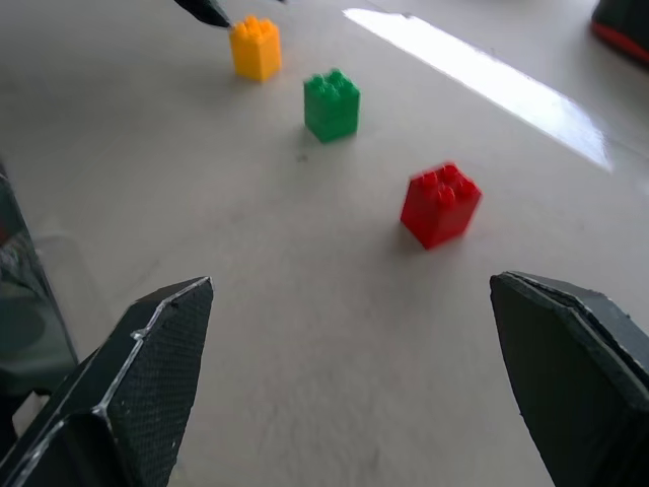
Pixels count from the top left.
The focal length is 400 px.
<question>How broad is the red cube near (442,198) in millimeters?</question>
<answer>~44 millimeters</answer>
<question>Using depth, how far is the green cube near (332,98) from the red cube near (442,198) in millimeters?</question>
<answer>~111 millimeters</answer>
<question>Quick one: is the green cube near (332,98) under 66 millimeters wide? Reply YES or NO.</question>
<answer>YES</answer>
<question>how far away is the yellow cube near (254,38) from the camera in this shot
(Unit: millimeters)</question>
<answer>~322 millimeters</answer>
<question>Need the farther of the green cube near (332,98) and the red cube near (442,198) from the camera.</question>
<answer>the green cube</answer>
